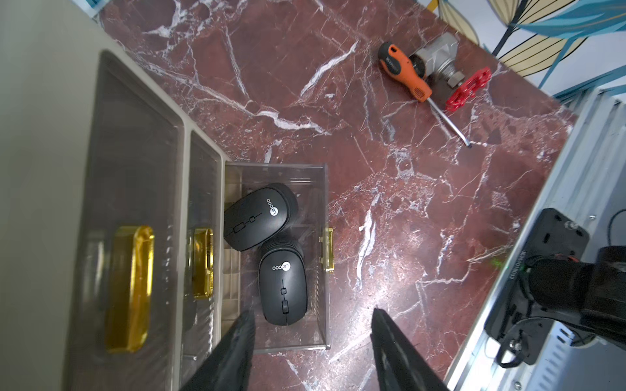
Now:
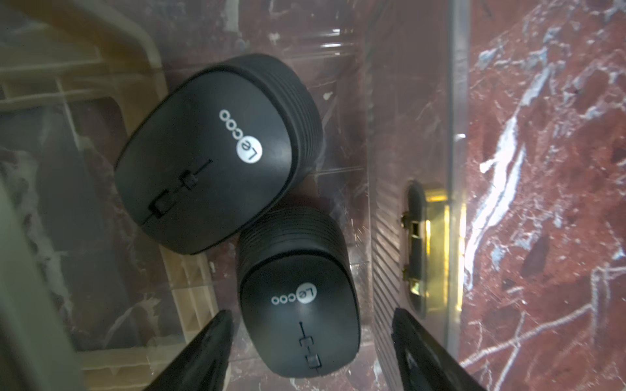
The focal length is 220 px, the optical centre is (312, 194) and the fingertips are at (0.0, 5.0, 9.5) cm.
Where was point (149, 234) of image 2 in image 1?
[227, 240]
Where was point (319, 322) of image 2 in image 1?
[289, 281]
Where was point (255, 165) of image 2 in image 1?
[275, 216]
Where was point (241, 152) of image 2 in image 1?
[271, 212]
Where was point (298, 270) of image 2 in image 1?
[283, 256]
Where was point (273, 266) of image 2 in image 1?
[275, 252]
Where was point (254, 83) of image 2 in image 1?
[278, 192]
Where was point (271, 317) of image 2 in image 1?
[272, 272]
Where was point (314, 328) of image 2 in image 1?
[287, 284]
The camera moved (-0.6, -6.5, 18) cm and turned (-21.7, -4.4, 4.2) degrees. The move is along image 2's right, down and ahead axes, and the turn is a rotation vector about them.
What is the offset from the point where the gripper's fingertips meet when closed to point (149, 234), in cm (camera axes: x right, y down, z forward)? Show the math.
Same point in image 1: (227, 240)
Lens distortion: small
Corrected for the turn = (227, 240) rotated by (21.7, 4.4, -4.2) degrees = (247, 161)
Shift in x = 247 − 149 = 98 px
Pixels from centre = 247 − 312 = -65 px
Depth = (focal length × move right − pixels from centre × move ahead) ÷ shift = (220 × (-0.6) − (-65) × 18) ÷ 98 = (-132 − (-1170)) ÷ 98 = 1038 ÷ 98 = 10.6 cm
Right of the camera = (x − centre x) × depth ÷ focal length = (149 − 312) × 10.6 ÷ 220 = -7.9 cm
Down from the camera = (y − centre y) × depth ÷ focal length = (234 − 194) × 10.6 ÷ 220 = 1.9 cm
Offset = (right, down, depth) − fingertips = (-7.9, 1.9, 10.6) − (0.0, 5.0, 9.5) = (-7.9, -3.1, 1.1) cm
Would the fingertips close on that exact spot? no
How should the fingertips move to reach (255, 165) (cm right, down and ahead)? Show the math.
Same point in image 1: (275, 216)
Lens distortion: small
Corrected for the turn = (275, 216) rotated by (21.7, 4.4, -4.2) degrees = (290, 133)
Shift in x = 290 − 255 = 35 px
Pixels from centre = 290 − 312 = -22 px
Depth = (focal length × move right − pixels from centre × move ahead) ÷ shift = (220 × (-0.6) − (-22) × 18) ÷ 35 = (-132 − (-396)) ÷ 35 = 264 ÷ 35 = 7.5 cm
Right of the camera = (x − centre x) × depth ÷ focal length = (255 − 312) × 7.5 ÷ 220 = -1.9 cm
Down from the camera = (y − centre y) × depth ÷ focal length = (165 − 194) × 7.5 ÷ 220 = -1.0 cm
Offset = (right, down, depth) − fingertips = (-1.9, -1.0, 7.5) − (0.0, 5.0, 9.5) = (-1.9, -6.0, -2.0) cm
Would the fingertips close on that exact spot? no
